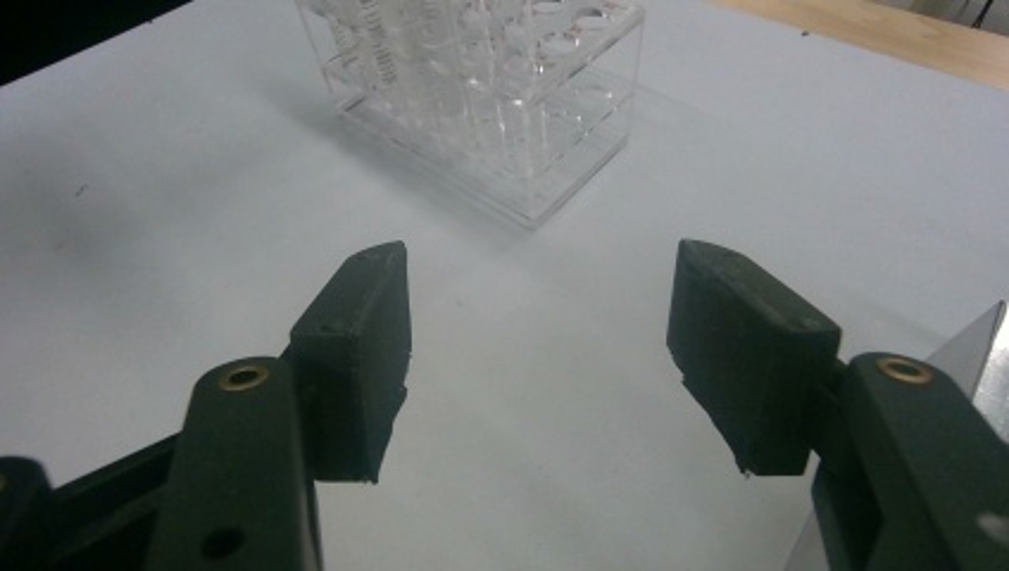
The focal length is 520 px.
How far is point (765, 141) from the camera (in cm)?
27.2
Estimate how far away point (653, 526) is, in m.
0.171
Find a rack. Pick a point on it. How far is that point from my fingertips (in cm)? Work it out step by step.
Where the fingertips would meet: pixel (544, 315), depth ≈ 11.2 cm
Rack: pixel (489, 72), depth ≈ 20.7 cm
Ahead = object depth − fingertip depth = 20.7 − 11.2 = 9.5 cm
Right of the fingertips ≈ -1.5 cm
Down from the fingertips ≈ -9.2 cm
Straight-line distance = √(ahead² + right² + down²) = √(9.5² + (-1.5)² + (-9.2)²) = 13.3 cm
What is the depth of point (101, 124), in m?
0.323
